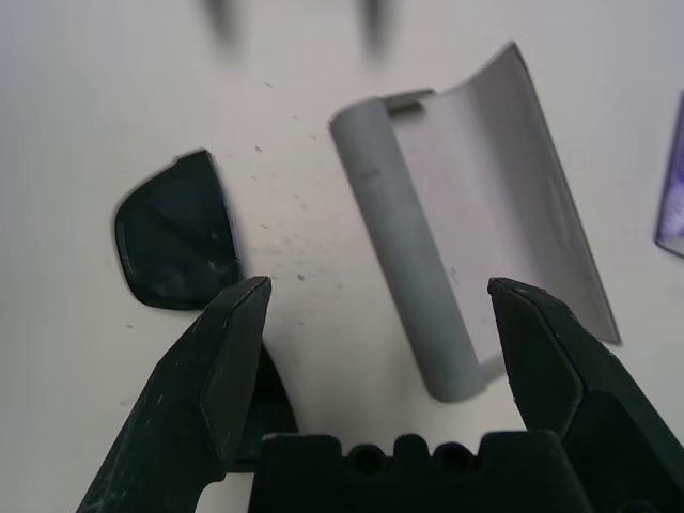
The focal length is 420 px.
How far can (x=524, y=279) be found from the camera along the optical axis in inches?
9.78

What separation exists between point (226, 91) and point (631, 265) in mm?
276

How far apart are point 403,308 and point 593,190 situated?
0.160m

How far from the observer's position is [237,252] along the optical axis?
18.8 centimetres

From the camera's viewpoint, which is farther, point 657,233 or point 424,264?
point 657,233

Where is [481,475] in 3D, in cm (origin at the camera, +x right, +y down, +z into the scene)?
(1.9, 2.9, 5.5)

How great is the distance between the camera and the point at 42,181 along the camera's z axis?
0.172 meters

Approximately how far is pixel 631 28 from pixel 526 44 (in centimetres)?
9.6

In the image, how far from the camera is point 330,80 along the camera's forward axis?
8.58 inches

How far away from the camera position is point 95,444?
0.570ft

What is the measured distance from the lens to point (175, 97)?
0.192 metres

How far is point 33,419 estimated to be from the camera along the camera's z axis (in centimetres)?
16.7

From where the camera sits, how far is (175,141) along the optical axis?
0.626 feet

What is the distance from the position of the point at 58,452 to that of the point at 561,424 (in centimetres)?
18.6

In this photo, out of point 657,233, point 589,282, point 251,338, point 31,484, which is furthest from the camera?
point 657,233

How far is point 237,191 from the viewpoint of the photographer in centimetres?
19.9

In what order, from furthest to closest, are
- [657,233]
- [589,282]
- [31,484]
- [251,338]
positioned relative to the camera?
[657,233] > [589,282] > [31,484] > [251,338]

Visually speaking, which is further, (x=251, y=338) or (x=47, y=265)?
(x=47, y=265)

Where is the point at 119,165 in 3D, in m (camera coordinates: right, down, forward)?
(-0.094, -0.038, 0.182)

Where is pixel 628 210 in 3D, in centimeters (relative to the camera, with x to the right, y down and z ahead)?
(19.7, -2.8, 28.3)

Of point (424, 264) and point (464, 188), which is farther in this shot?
point (464, 188)

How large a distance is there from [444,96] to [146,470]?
0.761 feet

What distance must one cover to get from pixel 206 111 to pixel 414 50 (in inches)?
4.73
